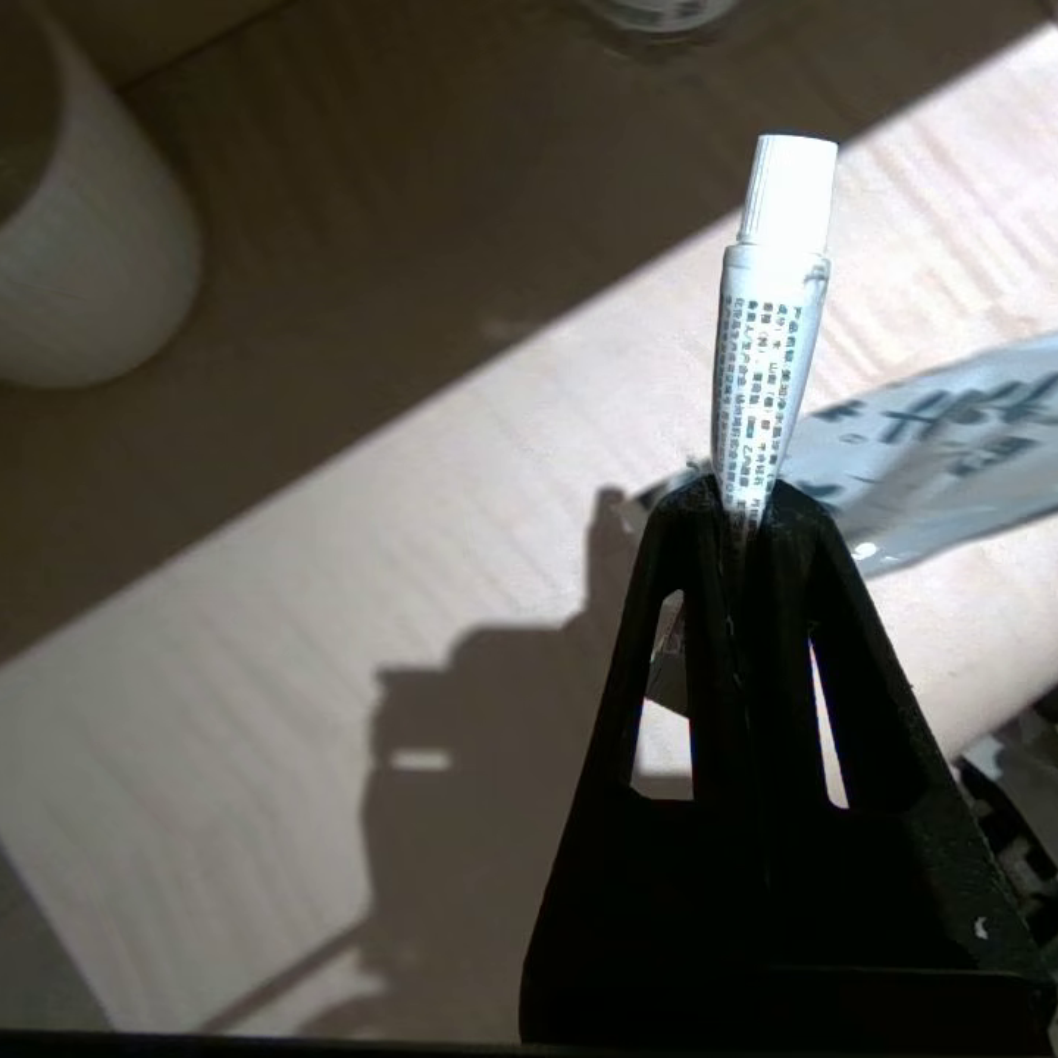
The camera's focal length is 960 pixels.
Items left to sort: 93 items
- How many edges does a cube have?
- Twelve edges
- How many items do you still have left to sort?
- There are 93 items left to sort.
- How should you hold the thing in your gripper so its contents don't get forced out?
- Grip gently, without squeezing hard
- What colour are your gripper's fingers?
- Black
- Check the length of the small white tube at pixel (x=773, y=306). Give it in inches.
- Probably 2 in.
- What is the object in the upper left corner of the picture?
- It is a pale, rounded container that looks like a cup.
